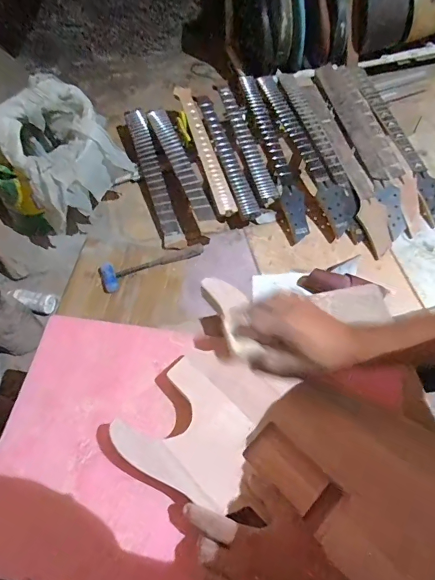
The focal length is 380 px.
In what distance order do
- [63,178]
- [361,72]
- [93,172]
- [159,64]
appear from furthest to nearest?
[159,64], [361,72], [93,172], [63,178]

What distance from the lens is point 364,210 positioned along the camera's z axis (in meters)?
1.139

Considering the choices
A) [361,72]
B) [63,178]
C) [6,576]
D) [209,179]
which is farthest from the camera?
[361,72]

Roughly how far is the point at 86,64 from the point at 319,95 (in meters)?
0.878

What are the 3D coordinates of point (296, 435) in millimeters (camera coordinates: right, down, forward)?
(98, 182, 478)

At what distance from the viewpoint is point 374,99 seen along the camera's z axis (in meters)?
1.293

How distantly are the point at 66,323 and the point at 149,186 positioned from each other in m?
0.716

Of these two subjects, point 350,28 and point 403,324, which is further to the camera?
point 350,28

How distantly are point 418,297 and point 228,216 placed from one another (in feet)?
1.905

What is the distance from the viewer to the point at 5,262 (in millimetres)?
1015

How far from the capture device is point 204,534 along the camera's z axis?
422mm

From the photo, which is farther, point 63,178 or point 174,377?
point 63,178

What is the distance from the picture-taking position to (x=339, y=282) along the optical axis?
1.036 m

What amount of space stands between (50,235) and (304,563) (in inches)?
42.02

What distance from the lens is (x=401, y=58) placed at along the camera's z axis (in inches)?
57.47

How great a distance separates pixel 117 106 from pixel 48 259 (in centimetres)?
78.5

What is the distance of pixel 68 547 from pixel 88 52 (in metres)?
1.573

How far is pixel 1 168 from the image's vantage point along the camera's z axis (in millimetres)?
974

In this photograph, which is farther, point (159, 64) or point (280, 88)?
point (159, 64)

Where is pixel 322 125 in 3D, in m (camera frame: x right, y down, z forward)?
(0.340, -0.532, 1.237)

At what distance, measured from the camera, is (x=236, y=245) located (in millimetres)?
1092

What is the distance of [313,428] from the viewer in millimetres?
484

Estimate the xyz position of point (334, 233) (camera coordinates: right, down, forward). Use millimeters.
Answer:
(347, -168, 1136)
